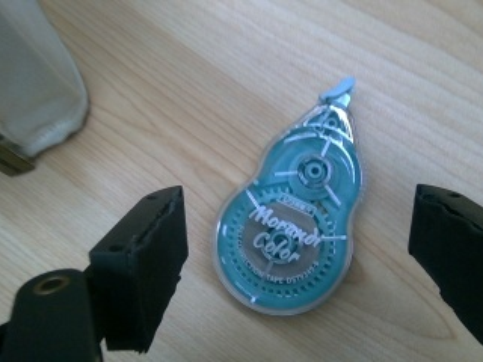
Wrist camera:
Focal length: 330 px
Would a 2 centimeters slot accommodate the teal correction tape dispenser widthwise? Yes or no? no
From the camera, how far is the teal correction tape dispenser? 12.3 centimeters
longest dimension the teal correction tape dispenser 7.5 centimeters
